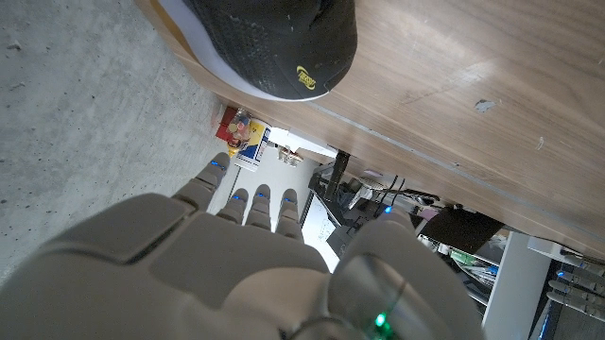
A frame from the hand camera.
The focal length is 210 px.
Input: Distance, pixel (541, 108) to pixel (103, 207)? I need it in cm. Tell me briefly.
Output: Pixel (103, 207) lies at a distance from pixel (541, 108) of about 69.9 centimeters.
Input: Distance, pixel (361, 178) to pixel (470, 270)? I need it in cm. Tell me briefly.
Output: Pixel (470, 270) lies at a distance from pixel (361, 178) of about 154.1 centimeters.
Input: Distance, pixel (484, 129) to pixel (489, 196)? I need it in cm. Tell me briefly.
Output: Pixel (489, 196) lies at a distance from pixel (484, 129) of about 38.7 centimeters.
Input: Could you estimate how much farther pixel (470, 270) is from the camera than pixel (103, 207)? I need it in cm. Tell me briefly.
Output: Pixel (470, 270) sits deeper in the scene than pixel (103, 207), by 150.8 centimeters.
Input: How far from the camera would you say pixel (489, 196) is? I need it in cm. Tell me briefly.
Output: Relative to the camera, pixel (489, 196) sits at a depth of 55.5 centimeters.
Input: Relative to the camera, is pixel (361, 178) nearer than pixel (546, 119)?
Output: nope
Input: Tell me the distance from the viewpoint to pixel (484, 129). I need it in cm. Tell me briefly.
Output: Looking through the camera, pixel (484, 129) is about 28.4 centimeters away.
